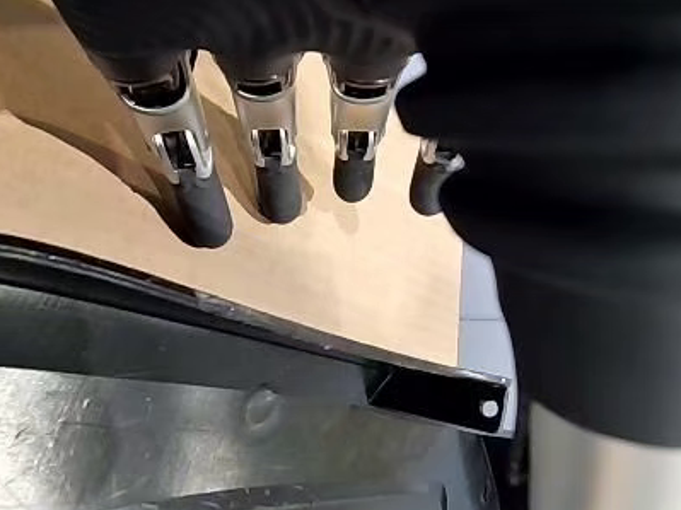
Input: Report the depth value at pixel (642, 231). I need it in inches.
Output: It's roughly 2.0 inches from the lens.
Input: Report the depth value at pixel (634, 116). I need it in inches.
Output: It's roughly 1.9 inches from the lens.
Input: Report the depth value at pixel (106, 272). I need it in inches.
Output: It's roughly 4.9 inches from the lens.
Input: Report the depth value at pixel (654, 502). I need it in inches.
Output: It's roughly 2.4 inches from the lens.
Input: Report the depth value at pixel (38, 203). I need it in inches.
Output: It's roughly 4.4 inches from the lens.
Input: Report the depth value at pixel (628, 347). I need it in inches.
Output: It's roughly 2.2 inches from the lens.
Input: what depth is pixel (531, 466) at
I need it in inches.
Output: Close to 2.8 inches.
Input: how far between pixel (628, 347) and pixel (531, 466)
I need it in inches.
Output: My estimate is 1.0 inches.
